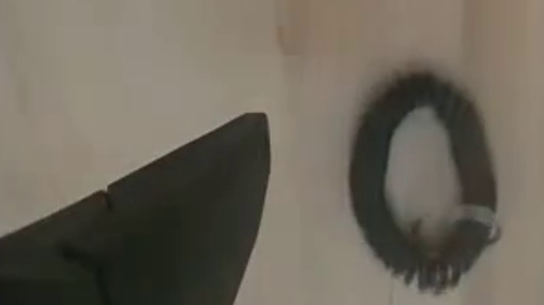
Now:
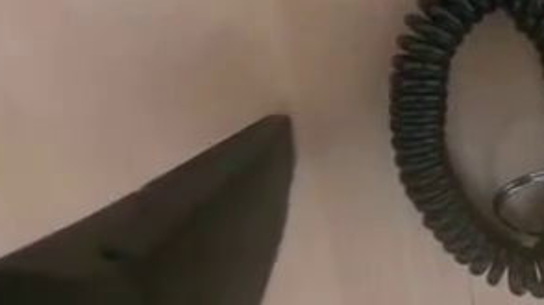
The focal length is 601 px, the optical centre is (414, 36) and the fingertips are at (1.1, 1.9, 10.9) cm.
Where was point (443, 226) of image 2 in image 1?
[377, 243]
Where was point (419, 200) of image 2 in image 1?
[365, 221]
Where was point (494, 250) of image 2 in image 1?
[410, 260]
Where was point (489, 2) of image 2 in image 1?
[420, 101]
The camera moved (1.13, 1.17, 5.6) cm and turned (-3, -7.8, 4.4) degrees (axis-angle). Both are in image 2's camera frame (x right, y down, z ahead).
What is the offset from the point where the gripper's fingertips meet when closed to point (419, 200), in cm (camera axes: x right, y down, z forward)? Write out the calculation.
Same point in image 1: (365, 221)
Lens distortion: small
With the camera's turn undone = (365, 221) rotated by (3, 7.8, -4.4) degrees = (460, 187)
Disparity in x = 460 - 419 = 41 px
Pixels from centre = 460 - 414 = 46 px
Depth = (focal length × move right - pixels from centre × move ahead) / disparity = (601 × 1.13 - 46 × 5.6) / 41 = (679.13 - 257.6) / 41 = 421.53 / 41 = 10.3 cm
Right of the camera = (x - centre x) × depth / focal length = (419 - 414) × 10.3 / 601 = 0.1 cm
Down from the camera = (y - centre y) × depth / focal length = (200 - 36) × 10.3 / 601 = 2.8 cm
Offset = (right, down, depth) - fingertips = (0.1, 2.8, 10.3) - (1.1, 1.9, 10.9) = (-1.0, 0.9, -0.6) cm
Would the fingertips close on that exact spot? yes
